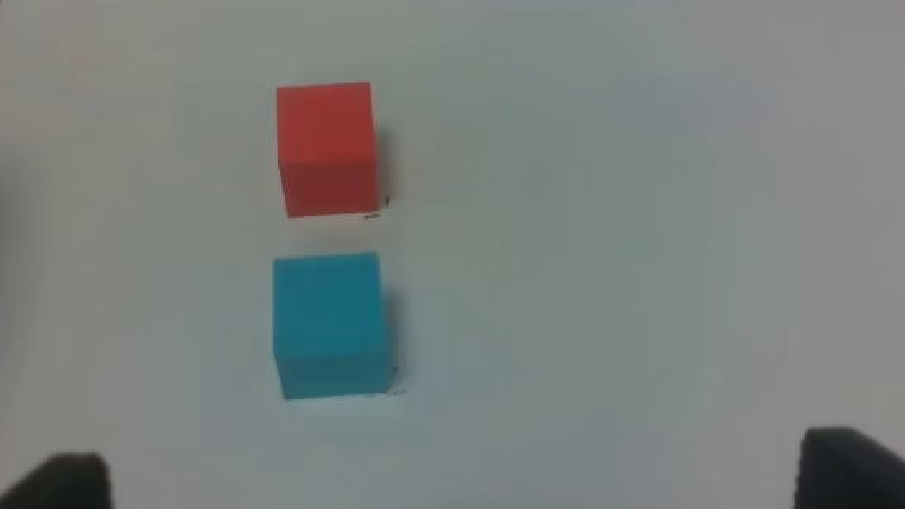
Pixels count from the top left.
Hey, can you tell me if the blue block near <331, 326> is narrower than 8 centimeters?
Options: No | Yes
Yes
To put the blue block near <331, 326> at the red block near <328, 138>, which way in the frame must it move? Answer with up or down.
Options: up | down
up
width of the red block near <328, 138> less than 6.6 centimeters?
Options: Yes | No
Yes
